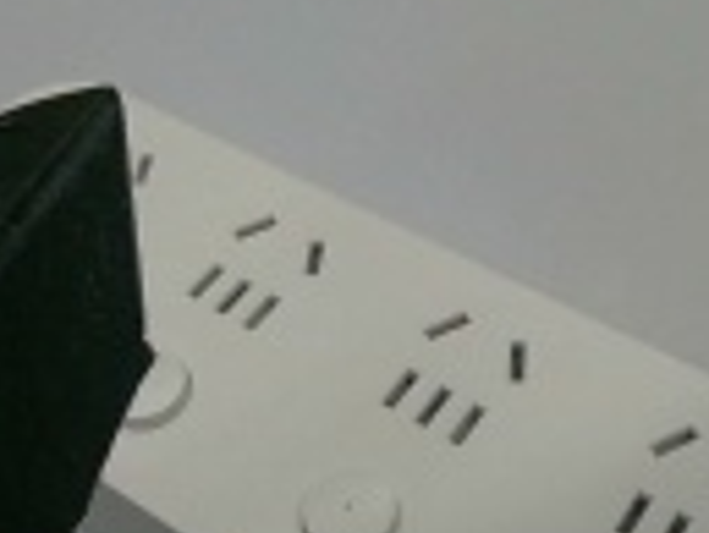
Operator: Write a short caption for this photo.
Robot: A white power strip lies on a grey surface beside a dark gripper finger.
Operator: What's the range from the camera to the spot at (x=552, y=145) in mm?
Robot: 269mm
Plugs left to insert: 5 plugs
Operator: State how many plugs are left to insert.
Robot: 5 plugs
Operator: Which is at a greater distance from the camera, the strip at pixel (x=519, y=469) or the spot at (x=431, y=85)?
Robot: the spot at (x=431, y=85)
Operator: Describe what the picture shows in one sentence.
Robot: A blurry close-up shows a white power strip with groups of dark slots and round raised buttons, partly covered by a dark object on the left.
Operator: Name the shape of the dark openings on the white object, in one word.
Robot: Slots
